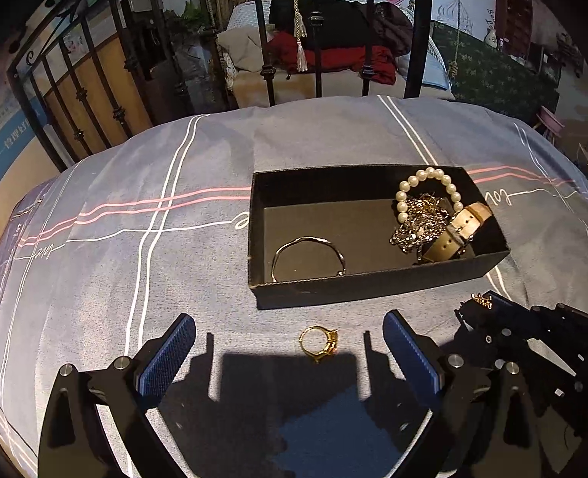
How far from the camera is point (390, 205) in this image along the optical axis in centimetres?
20.2

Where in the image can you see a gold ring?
(318,343)

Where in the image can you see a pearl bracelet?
(427, 178)

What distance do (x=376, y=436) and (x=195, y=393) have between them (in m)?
0.12

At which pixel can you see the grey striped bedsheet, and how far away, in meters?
(137, 217), 0.209 meters

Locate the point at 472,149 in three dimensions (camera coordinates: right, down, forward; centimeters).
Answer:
(25.0, -12.7, 23.9)

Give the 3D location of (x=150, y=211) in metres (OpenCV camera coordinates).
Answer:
(-0.152, -0.030, 0.213)

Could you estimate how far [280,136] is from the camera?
262 mm

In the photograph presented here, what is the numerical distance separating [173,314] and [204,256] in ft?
0.18

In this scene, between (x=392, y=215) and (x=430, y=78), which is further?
(x=430, y=78)

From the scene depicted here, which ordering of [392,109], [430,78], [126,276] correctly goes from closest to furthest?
[126,276], [392,109], [430,78]

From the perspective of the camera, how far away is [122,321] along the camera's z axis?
0.14 metres

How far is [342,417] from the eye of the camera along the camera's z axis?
110 millimetres

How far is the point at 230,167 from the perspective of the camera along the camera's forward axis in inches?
9.36

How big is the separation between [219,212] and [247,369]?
0.14m

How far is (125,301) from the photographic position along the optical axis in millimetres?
155

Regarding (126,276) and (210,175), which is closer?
(126,276)

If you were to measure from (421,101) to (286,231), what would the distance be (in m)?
0.35

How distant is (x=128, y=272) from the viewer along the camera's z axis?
171mm

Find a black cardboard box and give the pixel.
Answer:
(366, 289)

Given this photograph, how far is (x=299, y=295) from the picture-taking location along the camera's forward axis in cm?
13.8
